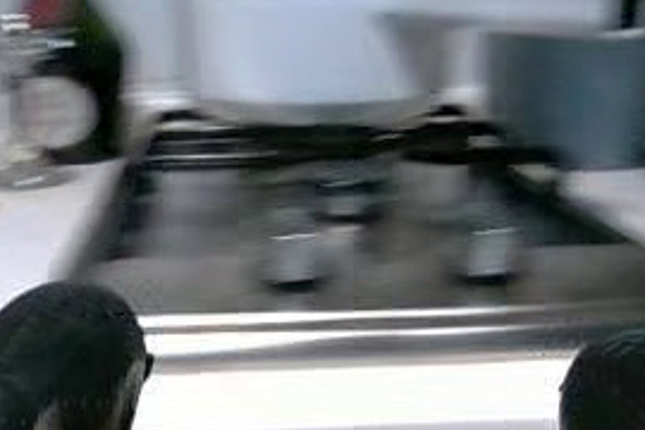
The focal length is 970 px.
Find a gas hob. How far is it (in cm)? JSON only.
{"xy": [295, 242], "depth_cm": 37.5}
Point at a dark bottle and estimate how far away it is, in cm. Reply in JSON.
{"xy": [77, 82], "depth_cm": 71.9}
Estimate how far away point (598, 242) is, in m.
0.466
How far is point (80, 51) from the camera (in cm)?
71.5
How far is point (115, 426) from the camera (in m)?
0.098
